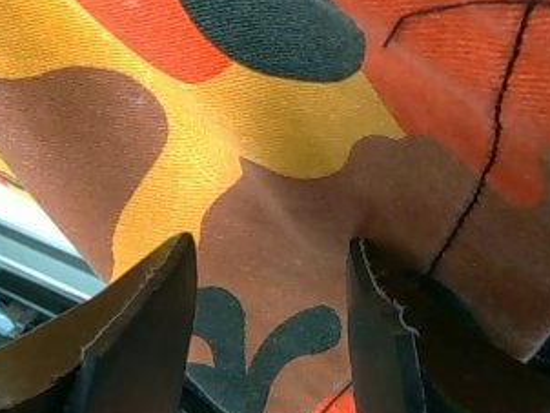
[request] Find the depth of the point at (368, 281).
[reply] Along the camera's viewing axis, the point at (368, 281) is 11.6 cm out.
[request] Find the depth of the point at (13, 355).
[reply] Along the camera's viewing axis, the point at (13, 355) is 8.6 cm out.
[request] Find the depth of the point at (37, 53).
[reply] Along the camera's viewing axis, the point at (37, 53) is 15.2 cm out.
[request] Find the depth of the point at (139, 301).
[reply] Along the camera's viewing axis, the point at (139, 301) is 10.5 cm out.
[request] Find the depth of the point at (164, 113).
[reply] Along the camera's viewing axis, the point at (164, 113) is 15.8 cm out.
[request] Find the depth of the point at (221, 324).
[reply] Along the camera's viewing axis, the point at (221, 324) is 18.8 cm out.
